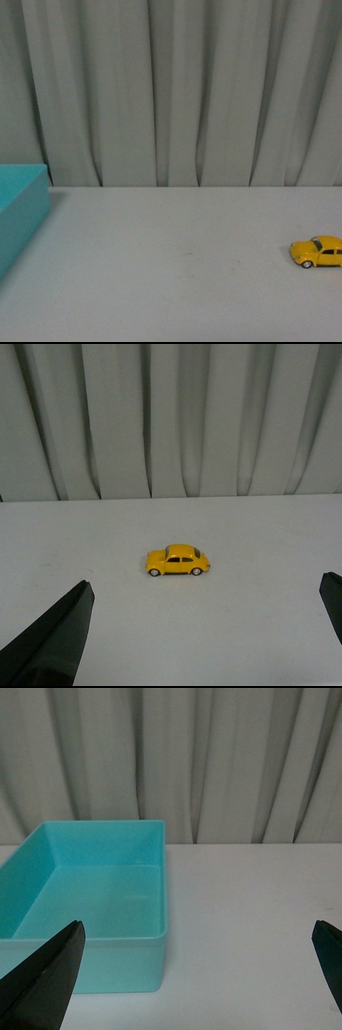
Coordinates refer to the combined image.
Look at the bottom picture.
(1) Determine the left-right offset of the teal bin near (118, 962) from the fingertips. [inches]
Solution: Left by 2.4 in
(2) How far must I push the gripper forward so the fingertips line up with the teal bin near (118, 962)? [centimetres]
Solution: 13.2 cm
